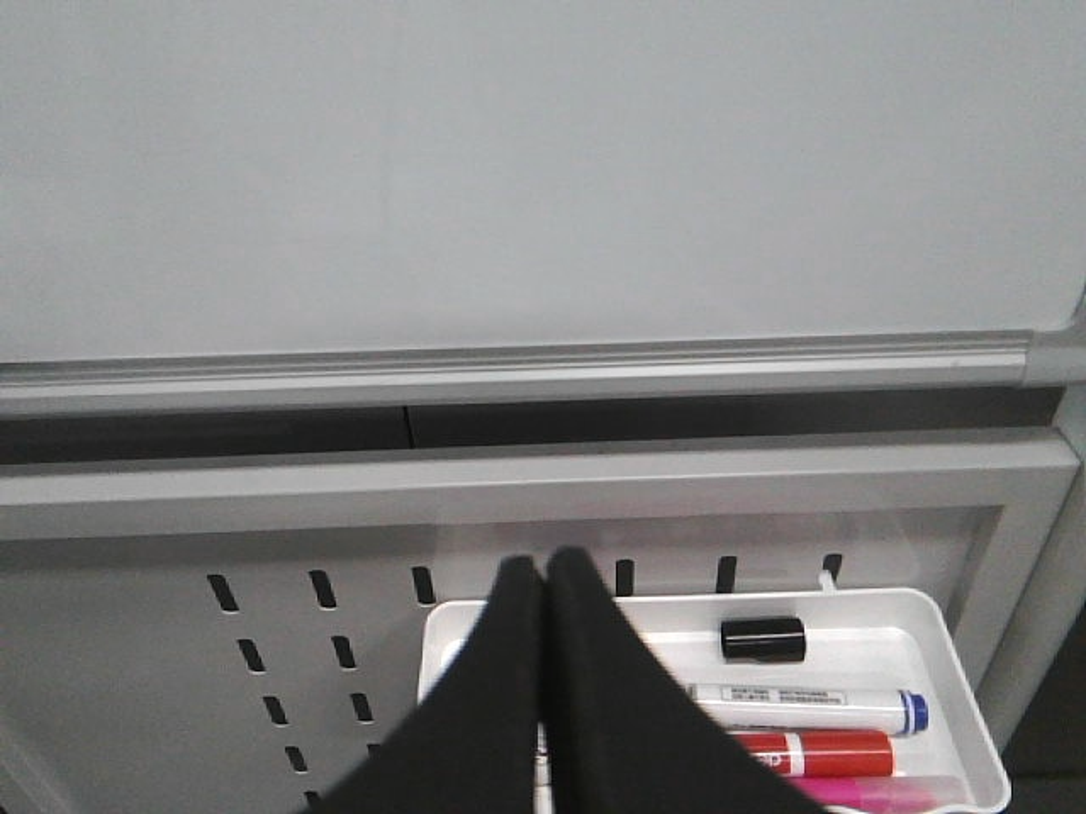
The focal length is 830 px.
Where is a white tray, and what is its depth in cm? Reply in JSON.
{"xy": [947, 655], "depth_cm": 30.8}
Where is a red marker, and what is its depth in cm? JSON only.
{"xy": [817, 752], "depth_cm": 28.4}
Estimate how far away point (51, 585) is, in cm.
32.2
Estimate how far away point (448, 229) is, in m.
0.23
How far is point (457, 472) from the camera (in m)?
0.28
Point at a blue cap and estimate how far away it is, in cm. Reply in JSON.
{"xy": [918, 713], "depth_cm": 29.9}
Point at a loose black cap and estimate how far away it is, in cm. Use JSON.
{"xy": [762, 640], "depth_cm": 31.9}
